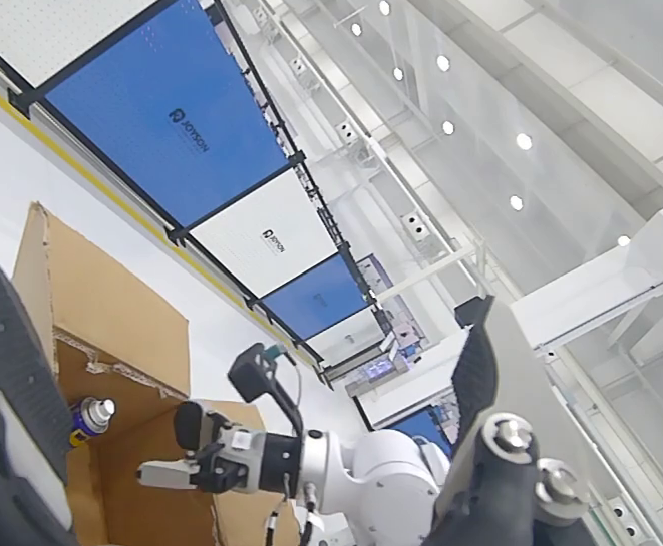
**Question:** Checking: how far is point (563, 52) from my camera right now?
**Answer:** ~579 cm.

**Question:** Point (430, 360) vs point (457, 274), which is nearer the lens?
**Answer:** Point (430, 360).

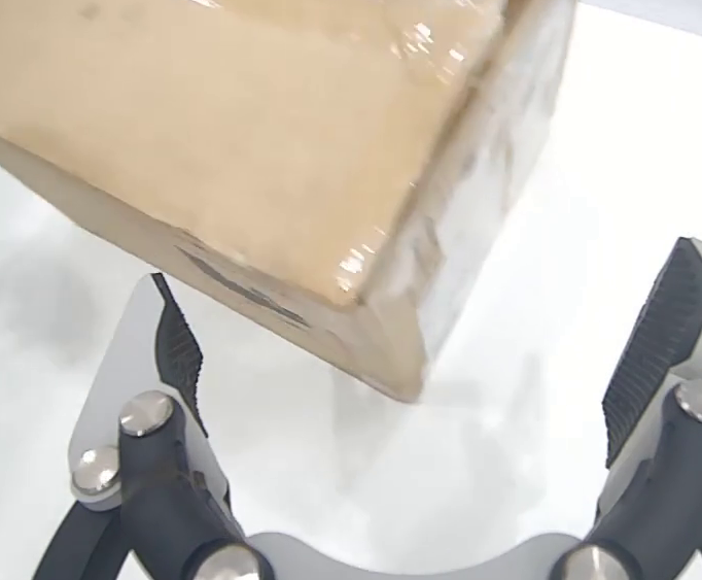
**Question:** Checking: how far is point (63, 160) from my camera right now?
**Answer:** ~20 cm.

**Question:** Point (23, 30) vs point (269, 108), which is nearer the lens?
**Answer:** Point (269, 108).

